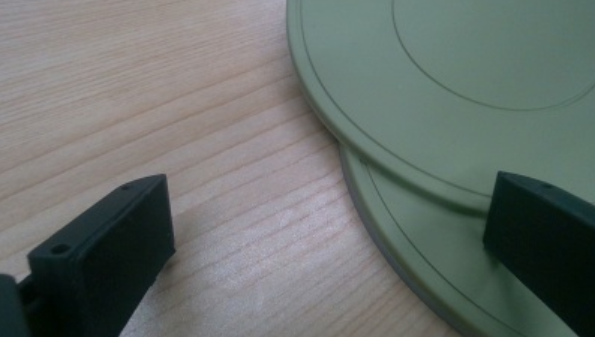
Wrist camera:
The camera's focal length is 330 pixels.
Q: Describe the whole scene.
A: A close view looks down on a pale surface with a wood grain. Two flat, round green pieces are stacked off-centre on the right, running out of the frame. Dark gripper fingers reach in from the lower left and lower right.
Q: I'm wondering how far the point at [171, 223] is from the point at [408, 80]. Use centimeters. Digits only.
A: 9.4
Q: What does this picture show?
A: Two round green plate-like discs, one overlapping the other, lie on a light wood-grain surface between the dark jaws of a gripper.
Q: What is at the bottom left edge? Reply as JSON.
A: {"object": "dark gripper jaw"}
Q: Between the light wooden table seen at [126, 99] and the point at [385, 283], how far is it in centimeters? Digits only.
A: 11.8
Q: What distance is the point at [183, 279] from the camera at in centimeters? Digits only.
A: 9.9
